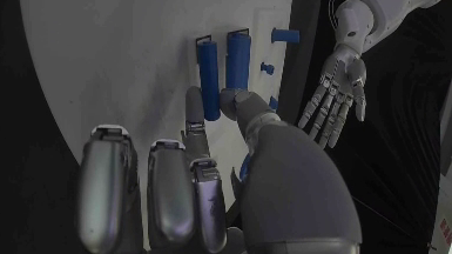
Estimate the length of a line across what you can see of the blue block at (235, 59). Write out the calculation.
Actual size ~ 2.5 cm
Opposite edges: (225, 59), (249, 60)
Size in pixels = sqrt((249 - 225)**2 + (60 - 59)**2) = 24 px
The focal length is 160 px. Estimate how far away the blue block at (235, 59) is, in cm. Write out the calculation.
Distance = focal length * actual size / size in pixels = 160 * 2.5 / 24 = 16.7 cm
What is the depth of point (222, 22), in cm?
15.4
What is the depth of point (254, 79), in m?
0.241
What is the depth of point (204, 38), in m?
0.130
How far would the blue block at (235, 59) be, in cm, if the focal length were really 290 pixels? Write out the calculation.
Distance = focal length * actual size / size in pixels = 290 * 2.5 / 24 = 30.2 cm
